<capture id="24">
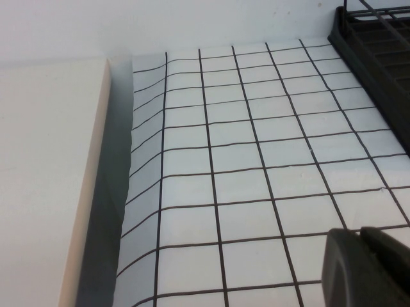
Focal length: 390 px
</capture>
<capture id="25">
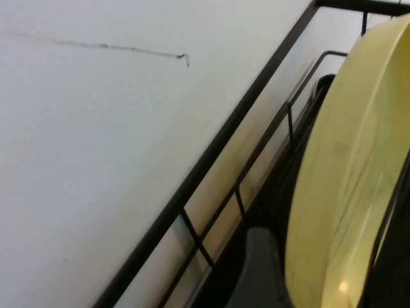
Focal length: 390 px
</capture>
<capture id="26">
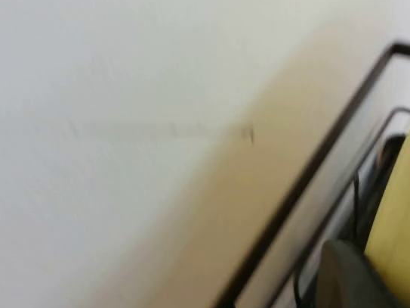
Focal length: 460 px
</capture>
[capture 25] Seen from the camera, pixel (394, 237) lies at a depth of 32.3 centimeters.
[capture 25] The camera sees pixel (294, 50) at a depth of 32.3 centimeters.
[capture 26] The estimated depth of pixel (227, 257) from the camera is 24.8 centimeters.
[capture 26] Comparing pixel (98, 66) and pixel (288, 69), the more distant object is pixel (288, 69).
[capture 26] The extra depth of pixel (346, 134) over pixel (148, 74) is 15.4 centimeters.
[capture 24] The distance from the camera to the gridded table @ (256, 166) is 38.6 centimeters.
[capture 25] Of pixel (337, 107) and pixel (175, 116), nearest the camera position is pixel (337, 107).
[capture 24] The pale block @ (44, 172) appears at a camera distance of 40.1 centimeters.
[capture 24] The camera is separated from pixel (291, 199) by 35.0 centimeters.
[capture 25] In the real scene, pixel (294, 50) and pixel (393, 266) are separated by 19.0 centimeters, point to point.
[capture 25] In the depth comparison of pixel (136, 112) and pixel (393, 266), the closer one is pixel (136, 112).
